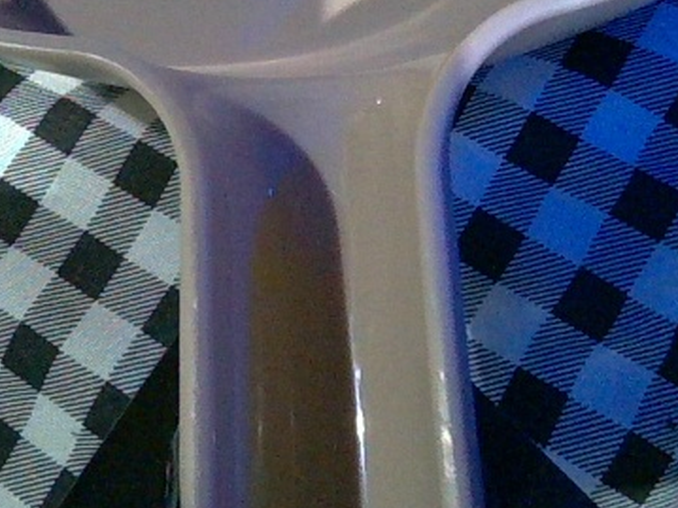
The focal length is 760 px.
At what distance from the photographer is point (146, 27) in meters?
0.147

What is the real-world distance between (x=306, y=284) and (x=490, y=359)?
57mm

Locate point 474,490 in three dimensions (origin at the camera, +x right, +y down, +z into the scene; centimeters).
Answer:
(1.2, 2.2, 7.5)

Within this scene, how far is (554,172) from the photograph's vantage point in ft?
0.449

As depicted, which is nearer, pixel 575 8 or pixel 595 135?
pixel 575 8

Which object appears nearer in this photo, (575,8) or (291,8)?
(575,8)

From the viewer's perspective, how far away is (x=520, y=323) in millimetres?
134

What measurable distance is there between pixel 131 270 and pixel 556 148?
0.080m

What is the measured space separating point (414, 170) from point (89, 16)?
0.101m

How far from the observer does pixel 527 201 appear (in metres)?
0.136

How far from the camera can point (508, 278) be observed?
0.135m

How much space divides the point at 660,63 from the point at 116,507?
0.120 meters

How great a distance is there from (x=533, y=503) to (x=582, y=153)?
0.079 m

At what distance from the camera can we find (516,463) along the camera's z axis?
0.079 metres

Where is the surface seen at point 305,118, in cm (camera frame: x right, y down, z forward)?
(-0.4, -1.7, 9.1)

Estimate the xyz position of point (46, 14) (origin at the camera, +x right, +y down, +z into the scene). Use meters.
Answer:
(-0.061, -0.050, 0.147)

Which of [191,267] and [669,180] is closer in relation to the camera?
[191,267]

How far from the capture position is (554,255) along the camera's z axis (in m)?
0.135

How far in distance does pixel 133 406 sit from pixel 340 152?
37 mm

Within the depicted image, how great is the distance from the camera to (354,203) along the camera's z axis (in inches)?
3.38

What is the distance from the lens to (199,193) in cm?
7.7
